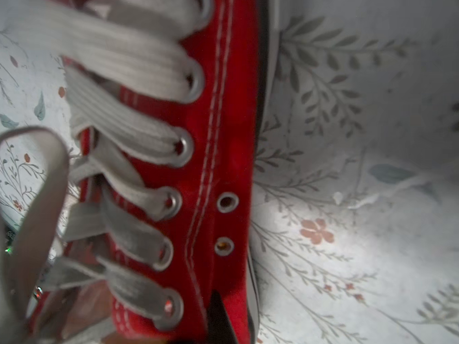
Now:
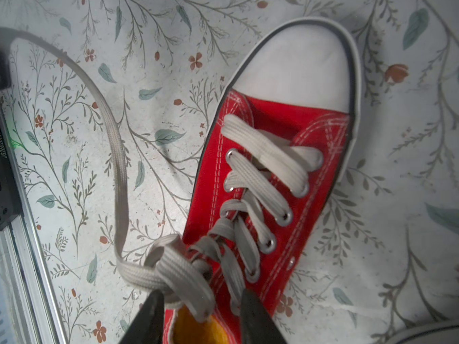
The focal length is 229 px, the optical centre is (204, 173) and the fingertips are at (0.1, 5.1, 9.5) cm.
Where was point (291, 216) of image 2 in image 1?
[189, 140]
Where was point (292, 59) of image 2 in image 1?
out of view
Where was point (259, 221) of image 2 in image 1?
[129, 184]
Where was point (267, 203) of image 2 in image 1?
[130, 143]
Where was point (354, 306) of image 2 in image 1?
[419, 175]
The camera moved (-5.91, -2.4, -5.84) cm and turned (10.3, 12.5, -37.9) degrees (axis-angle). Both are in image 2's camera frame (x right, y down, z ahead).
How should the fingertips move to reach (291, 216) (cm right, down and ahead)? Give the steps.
In image 1: (189, 140)
Lens distortion: small
With the camera's turn undone = (189, 140) rotated by (-10.3, -12.5, 37.9) degrees = (152, 160)
Shift in x = 152 - 291 = -139 px
Pixels from centre = 152 - 204 = -52 px
Depth = (focal length × move right - pixels from centre × move ahead) / shift = (229 × (-5.91) - (-52) × (-5.84)) / (-139) = (-1353.39 - 303.68) / (-139) = -1657.07 / (-139) = 11.9 cm
Right of the camera ≈ 4.6 cm
Down from the camera ≈ 2.0 cm
From the fingertips = (right, down, depth) - fingertips = (4.6, 2.0, 11.9) - (0.1, 5.1, 9.5) = (4.5, -3.1, 2.4) cm
Would the fingertips close on that exact spot? no
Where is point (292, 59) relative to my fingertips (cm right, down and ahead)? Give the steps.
In image 1: out of view, so can't triangulate
Depth by eye ≈ 12.8 cm
Right of the camera ≈ 4.9 cm
Down from the camera ≈ -6.0 cm
From the fingertips = (right, down, depth) - fingertips = (4.9, -6.0, 12.8) - (0.1, 5.1, 9.5) = (4.8, -11.1, 3.3) cm
Would the fingertips close on that exact spot? no
